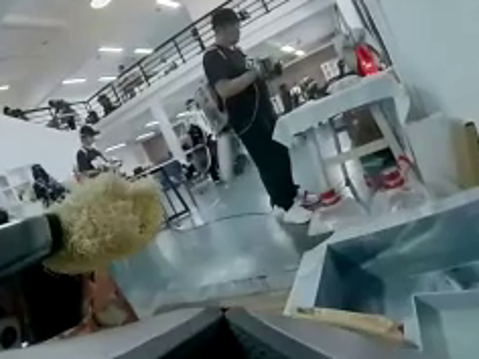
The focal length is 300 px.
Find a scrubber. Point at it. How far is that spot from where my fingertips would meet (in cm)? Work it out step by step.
Where the fingertips would meet: pixel (211, 304), depth ≈ 10.7 cm
Scrubber: pixel (102, 218), depth ≈ 16.3 cm
Ahead = object depth - fingertip depth = 16.3 - 10.7 = 5.6 cm
Right of the fingertips ≈ -6.5 cm
Down from the fingertips ≈ -2.1 cm
Distance = √(ahead² + right² + down²) = √(5.6² + (-6.5)² + (-2.1)²) = 8.8 cm
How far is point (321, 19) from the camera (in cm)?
568.9
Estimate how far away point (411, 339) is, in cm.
35.0
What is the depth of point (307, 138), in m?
1.599
